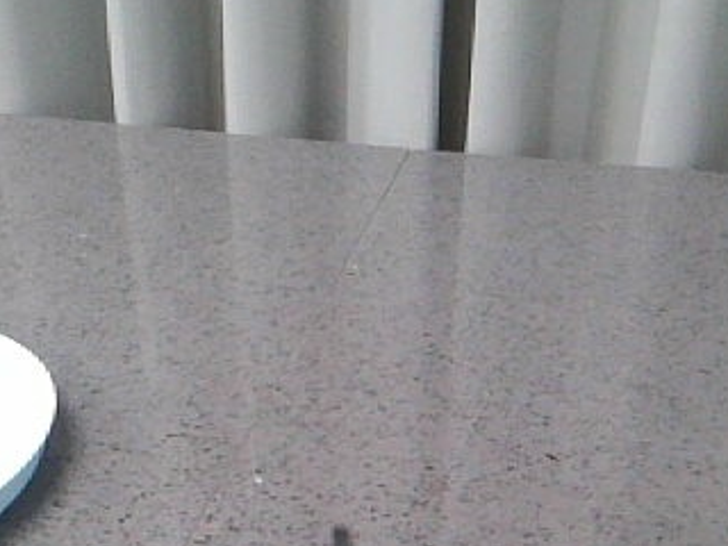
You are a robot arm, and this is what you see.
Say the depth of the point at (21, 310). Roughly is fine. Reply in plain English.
Looks like 56 cm.
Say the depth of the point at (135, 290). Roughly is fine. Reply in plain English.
Looks like 58 cm.
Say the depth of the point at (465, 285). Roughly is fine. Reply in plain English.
Looks like 60 cm.
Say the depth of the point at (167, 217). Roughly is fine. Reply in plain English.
Looks like 67 cm.
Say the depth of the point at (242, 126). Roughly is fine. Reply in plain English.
Looks like 83 cm.
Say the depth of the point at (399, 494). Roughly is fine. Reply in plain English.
Looks like 42 cm.
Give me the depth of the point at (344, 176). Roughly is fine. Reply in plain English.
Maybe 75 cm.
